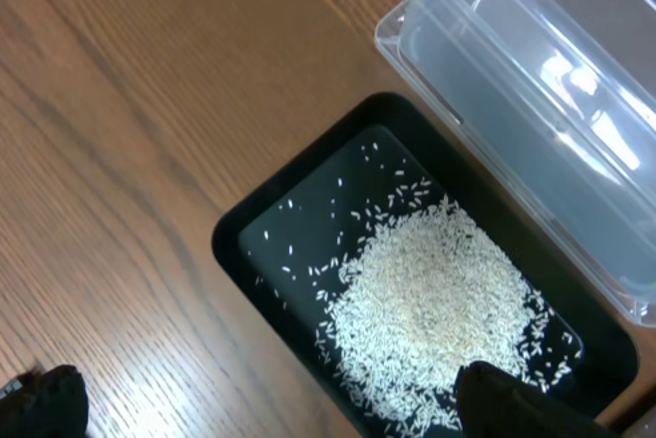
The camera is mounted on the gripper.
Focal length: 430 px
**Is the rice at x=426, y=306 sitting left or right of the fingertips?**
right

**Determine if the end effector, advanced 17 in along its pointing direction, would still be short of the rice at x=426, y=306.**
no

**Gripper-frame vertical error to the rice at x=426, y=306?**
down by 5.0 in

